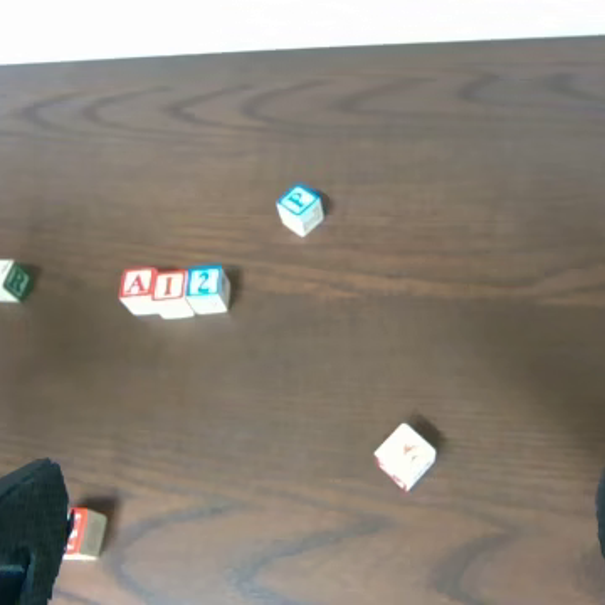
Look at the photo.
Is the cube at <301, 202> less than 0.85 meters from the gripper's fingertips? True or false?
True.
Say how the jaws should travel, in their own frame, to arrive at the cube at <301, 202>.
Left: 0.023 meters / down: 0.054 meters / forward: 0.414 meters.
